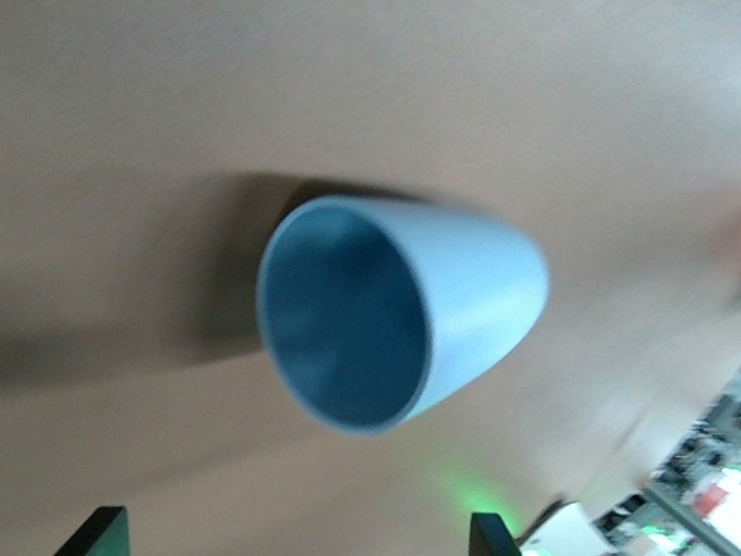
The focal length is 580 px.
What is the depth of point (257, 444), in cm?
28.3
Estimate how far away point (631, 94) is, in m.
0.307
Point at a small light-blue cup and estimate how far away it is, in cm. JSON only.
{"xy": [429, 319], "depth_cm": 16.9}
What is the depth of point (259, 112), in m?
0.179
